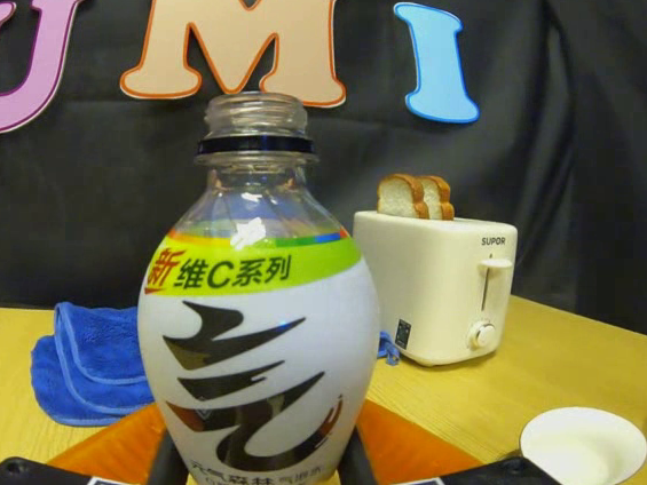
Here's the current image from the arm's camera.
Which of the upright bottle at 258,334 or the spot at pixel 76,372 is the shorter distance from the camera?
That's the upright bottle at 258,334.
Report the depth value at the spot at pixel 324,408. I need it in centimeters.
Estimated at 7.7 centimeters.
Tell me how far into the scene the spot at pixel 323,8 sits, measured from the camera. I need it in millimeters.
Around 547 millimeters.
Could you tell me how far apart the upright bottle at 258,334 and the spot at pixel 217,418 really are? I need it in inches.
~1.0 inches
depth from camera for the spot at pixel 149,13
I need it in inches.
It's roughly 16.7 inches from the lens.
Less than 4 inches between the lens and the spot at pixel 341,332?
yes
